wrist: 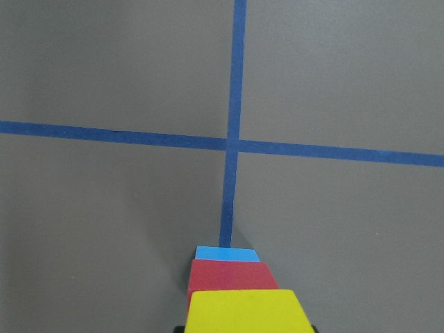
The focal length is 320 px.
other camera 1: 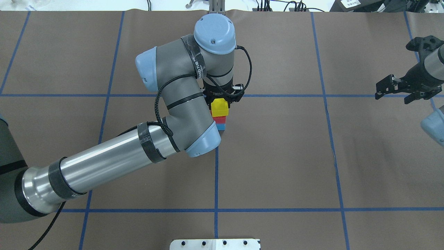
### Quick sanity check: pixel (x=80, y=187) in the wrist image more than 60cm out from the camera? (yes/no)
no

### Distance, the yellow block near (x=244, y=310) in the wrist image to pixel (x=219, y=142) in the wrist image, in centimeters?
The straight-line distance between the yellow block near (x=244, y=310) in the wrist image and pixel (x=219, y=142) in the wrist image is 14.9cm.

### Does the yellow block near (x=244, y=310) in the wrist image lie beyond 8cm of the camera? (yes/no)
yes

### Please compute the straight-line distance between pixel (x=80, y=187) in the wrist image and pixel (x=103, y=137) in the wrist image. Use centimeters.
The straight-line distance between pixel (x=80, y=187) in the wrist image and pixel (x=103, y=137) in the wrist image is 4.5cm.

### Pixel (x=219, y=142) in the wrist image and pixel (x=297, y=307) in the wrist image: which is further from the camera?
Of pixel (x=219, y=142) in the wrist image and pixel (x=297, y=307) in the wrist image, the one farther from the camera is pixel (x=219, y=142) in the wrist image.

